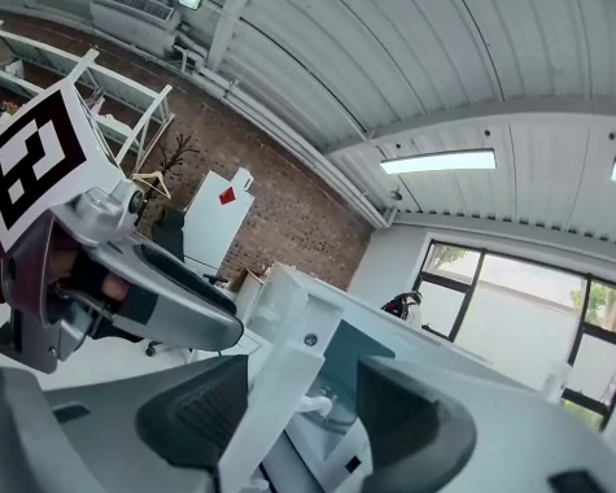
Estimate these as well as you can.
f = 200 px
how much further is point <298, 180> than point <357, 142> from the cam
Use meters.
0.63 meters.
Tell me how far into the scene point <349, 249> sits, measured from the camera. Use meters.
3.60 meters.
How far is it from point <357, 142> over to point <250, 289> (meters)?
2.20 meters.
As seen in the photo, which lies farther from the camera: point <250, 289> or point <179, 222>?
Point <250, 289>.
